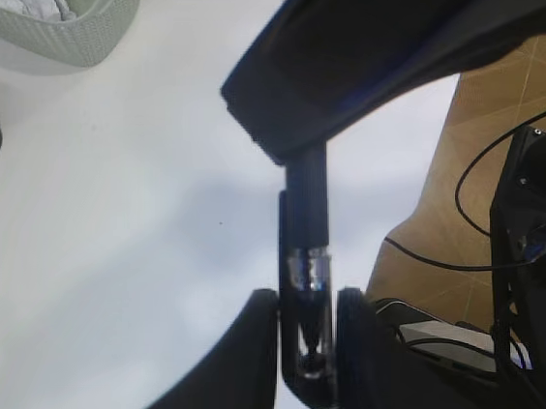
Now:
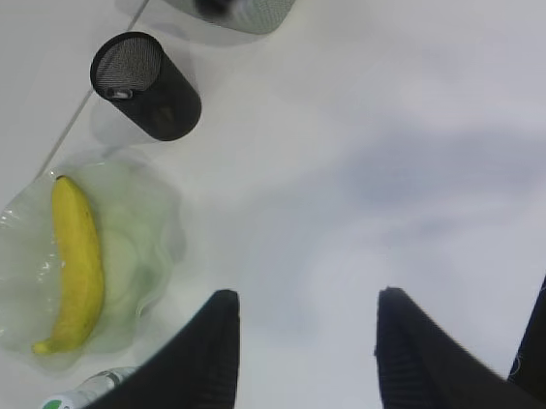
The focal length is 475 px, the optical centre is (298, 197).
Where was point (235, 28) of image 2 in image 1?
[52, 57]
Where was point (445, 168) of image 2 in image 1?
[270, 218]
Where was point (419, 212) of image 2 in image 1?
[244, 261]
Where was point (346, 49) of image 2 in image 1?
[175, 93]
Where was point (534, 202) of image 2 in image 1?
[347, 252]
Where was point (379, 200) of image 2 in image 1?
[205, 250]
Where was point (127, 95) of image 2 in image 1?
out of view
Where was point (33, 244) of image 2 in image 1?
out of view
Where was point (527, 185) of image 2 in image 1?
[341, 235]
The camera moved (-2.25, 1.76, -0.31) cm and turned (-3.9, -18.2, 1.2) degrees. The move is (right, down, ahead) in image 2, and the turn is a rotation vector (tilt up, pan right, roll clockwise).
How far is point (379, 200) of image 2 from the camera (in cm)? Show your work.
In image 1: (205, 250)
Lens distortion: small
With the camera's turn undone = (205, 250) rotated by (3.9, 18.2, -1.2) degrees = (358, 217)
Parallax in x = 358 − 379 = -21 px
Pixels from centre = 358 − 298 = 60 px
Depth = (focal length × move right − pixels from centre × move ahead) ÷ parallax = (475 × (-2.25) − 60 × (-0.31)) ÷ (-21) = (-1068.75 − (-18.6)) ÷ (-21) = -1050.15 ÷ (-21) = 50.0 cm
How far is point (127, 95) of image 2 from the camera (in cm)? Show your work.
In image 1: out of view, so can't triangulate
Depth ≈ 48.9 cm
